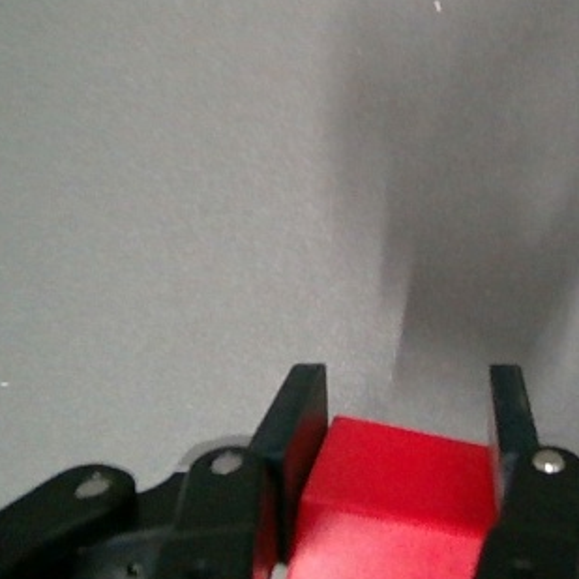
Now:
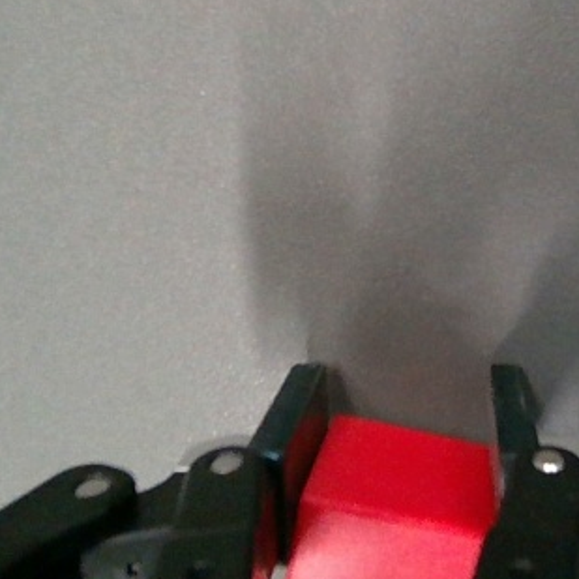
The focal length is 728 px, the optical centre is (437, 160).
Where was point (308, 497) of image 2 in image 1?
on the gripper
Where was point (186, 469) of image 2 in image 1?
on the gripper
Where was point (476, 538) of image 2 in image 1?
moved
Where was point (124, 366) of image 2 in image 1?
hidden
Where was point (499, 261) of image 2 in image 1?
hidden
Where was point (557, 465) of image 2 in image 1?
on the gripper
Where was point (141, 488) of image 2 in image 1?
on the gripper
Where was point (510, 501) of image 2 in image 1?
on the gripper
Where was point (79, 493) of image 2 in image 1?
on the gripper
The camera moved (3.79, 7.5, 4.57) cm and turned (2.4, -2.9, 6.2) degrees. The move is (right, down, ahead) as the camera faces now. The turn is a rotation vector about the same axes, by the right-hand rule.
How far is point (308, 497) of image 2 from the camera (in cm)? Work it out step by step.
Match in image 1: it moves with the camera, so can't triangulate
Depth by eye ≈ 12.2 cm
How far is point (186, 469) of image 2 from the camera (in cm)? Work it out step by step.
Match in image 1: it moves with the camera, so can't triangulate
Depth by eye ≈ 12.0 cm
